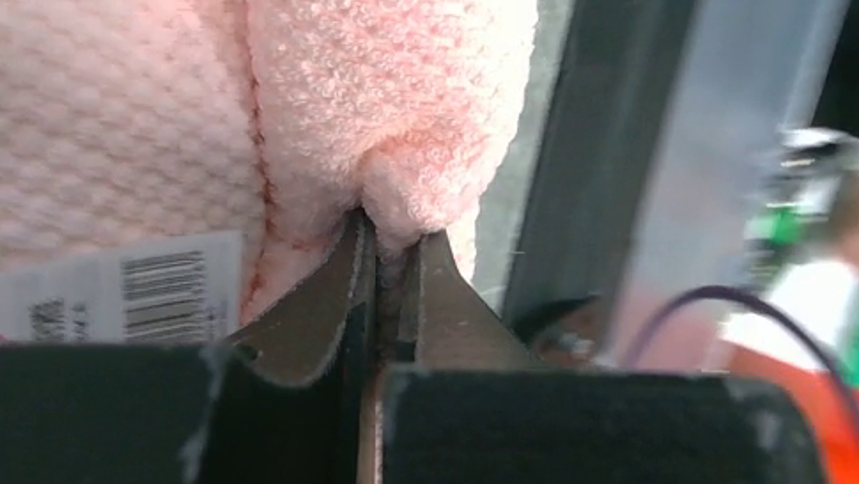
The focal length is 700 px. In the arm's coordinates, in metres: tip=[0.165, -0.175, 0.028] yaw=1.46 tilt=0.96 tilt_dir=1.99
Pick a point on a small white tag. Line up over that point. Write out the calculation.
Small white tag: pixel (158, 291)
Spot straight below the gripper: (317, 188)
Error right in the picture ≈ -0.049 m
Error up in the picture ≈ 0.005 m (measured parallel to the ground, though from here the point appears below the landing spot)
Picture right, in the arm's axes = (cos(yaw), sin(yaw)) = (cos(1.46), sin(1.46)) = (0.111, 0.994)
Picture up, in the arm's axes = (-sin(yaw), cos(yaw)) = (-0.994, 0.111)
Move = error right · picture right + error up · picture up = -0.049 · (0.111, 0.994) + 0.005 · (-0.994, 0.111) = (-0.010, -0.048) m
Target = tip + move = (0.165, -0.175) + (-0.010, -0.048) = (0.155, -0.223) m
Distance to move = √((-0.010)² + (-0.048)²) = 0.049 m
Lined up to begin with (within 0.02 m)? 0.049 ≥ 0.02, so no
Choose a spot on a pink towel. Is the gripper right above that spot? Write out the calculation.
Pink towel: pixel (110, 62)
Spot straight below the gripper: (317, 188)
Error right in the picture ≈ -0.048 m
Error up in the picture ≈ 0.046 m
Picture right, in the arm's axes = (cos(yaw), sin(yaw)) = (cos(1.46), sin(1.46)) = (0.111, 0.994)
Picture up, in the arm's axes = (-sin(yaw), cos(yaw)) = (-0.994, 0.111)
Move = error right · picture right + error up · picture up = -0.048 · (0.111, 0.994) + 0.046 · (-0.994, 0.111) = (-0.051, -0.043) m
Target = tip + move = (0.165, -0.175) + (-0.051, -0.043) = (0.114, -0.218) m
Distance to move = √((-0.051)² + (-0.043)²) = 0.067 m
Lined up (within 0.02 m)? 0.067 ≥ 0.02, so no
